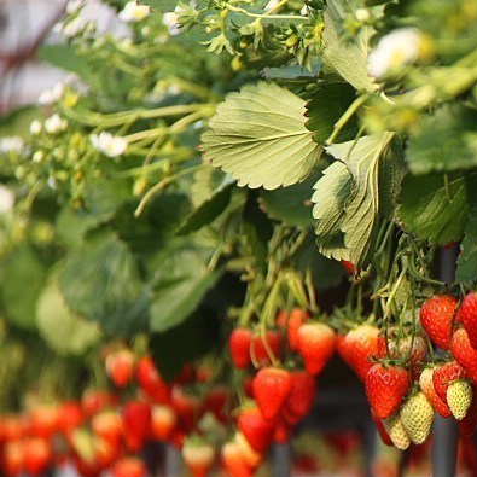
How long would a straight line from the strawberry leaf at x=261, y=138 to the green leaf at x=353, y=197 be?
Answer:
Roughly 0.13 meters.
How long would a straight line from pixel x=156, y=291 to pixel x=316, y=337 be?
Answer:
Roughly 0.26 meters.
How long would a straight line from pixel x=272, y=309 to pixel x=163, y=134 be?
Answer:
Roughly 0.22 meters.
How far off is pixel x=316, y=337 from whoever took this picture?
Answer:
Looks like 1.56 meters.
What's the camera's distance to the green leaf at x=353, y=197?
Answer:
1.28 meters.
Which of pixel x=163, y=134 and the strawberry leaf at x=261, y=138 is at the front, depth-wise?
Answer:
The strawberry leaf at x=261, y=138, it seems.
